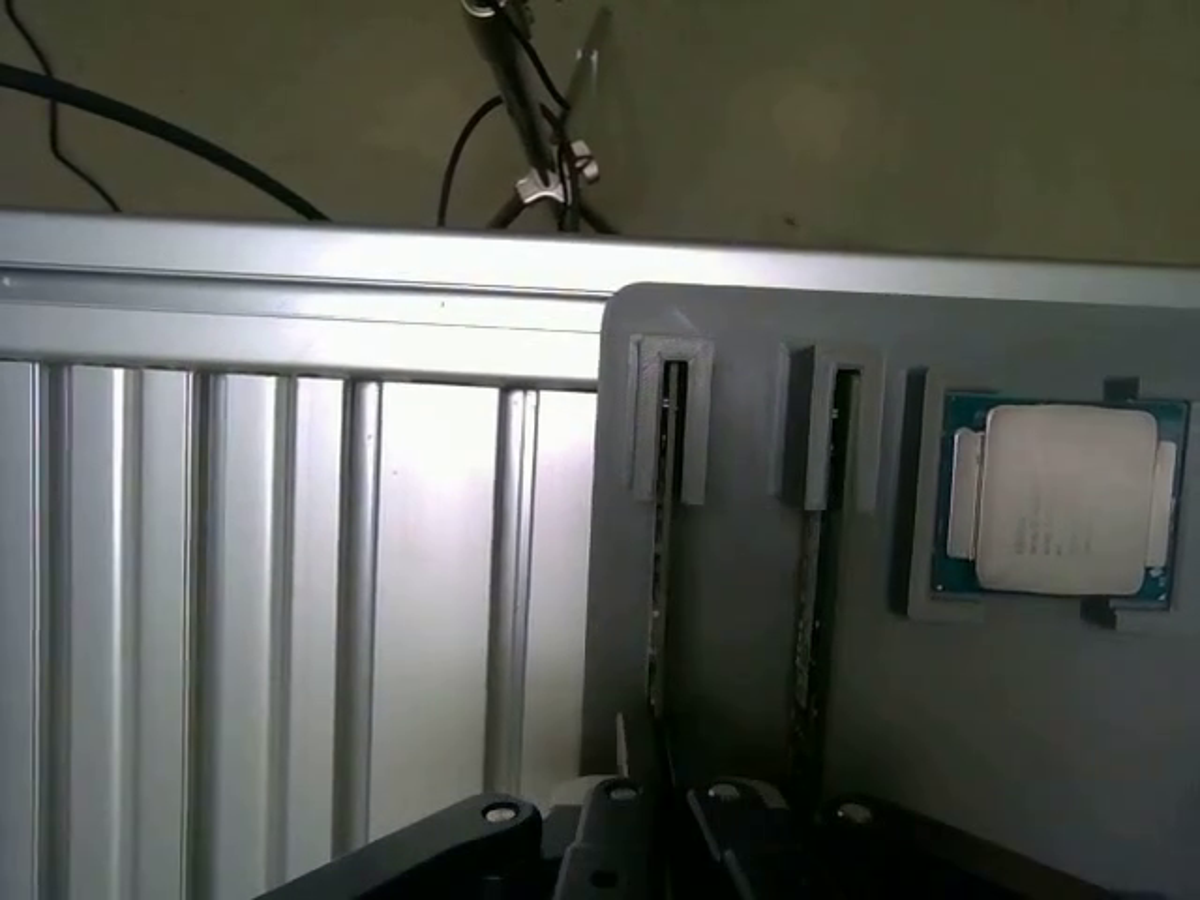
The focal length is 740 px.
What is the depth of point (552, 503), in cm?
18.8
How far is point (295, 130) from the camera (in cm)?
102.5
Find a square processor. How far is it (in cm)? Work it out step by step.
Position in the image: (1056, 492)
Endpoints: (938, 492), (1174, 502)
Size in the image = sqrt((1174 - 938)**2 + (502 - 492)**2) = 236 px
Actual size ~ 5.2 cm
Distance from the camera = focal length * actual size / size in the image = 740 * 5.2 / 236 = 16.3 cm
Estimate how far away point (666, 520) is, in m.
0.173
